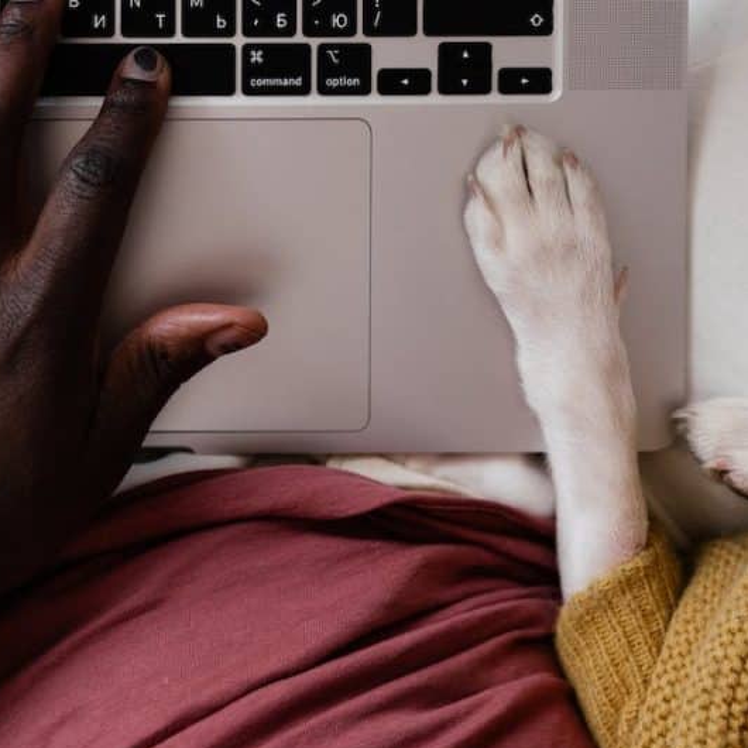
The keyboard key at (107, 57) — depth, in cm? Reply in plain English.
57.6 cm.

The spot at (641, 144) — depth, in cm? Reply in plain English.
58.7 cm.

The spot at (421, 345) — depth, in cm? Reply in plain English.
59.5 cm.

The spot at (675, 462) — depth, in cm? Reply in plain English.
63.0 cm.

